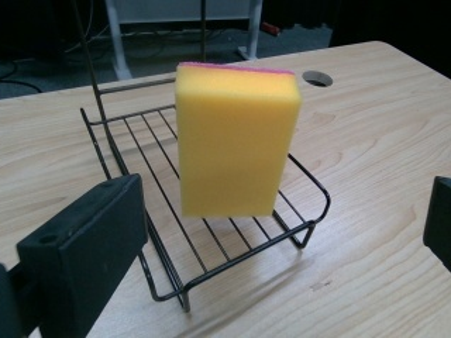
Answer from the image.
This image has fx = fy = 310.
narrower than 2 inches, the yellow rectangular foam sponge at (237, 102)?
No

